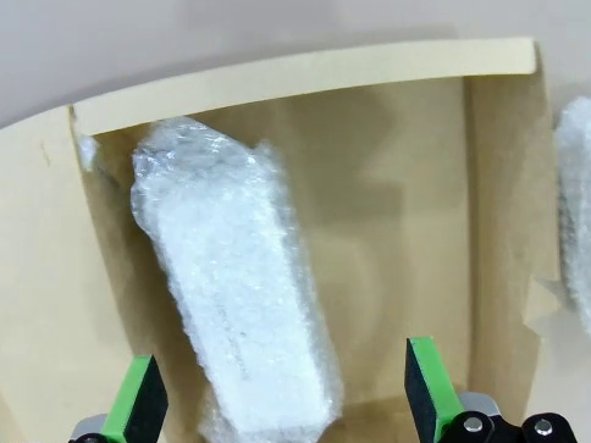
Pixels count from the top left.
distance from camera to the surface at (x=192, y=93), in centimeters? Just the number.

14.8

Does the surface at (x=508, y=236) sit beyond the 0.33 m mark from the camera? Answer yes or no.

No.

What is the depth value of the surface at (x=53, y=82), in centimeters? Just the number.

22.8

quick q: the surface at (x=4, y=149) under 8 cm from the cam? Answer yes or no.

No.

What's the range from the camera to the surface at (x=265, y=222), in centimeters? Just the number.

17.3

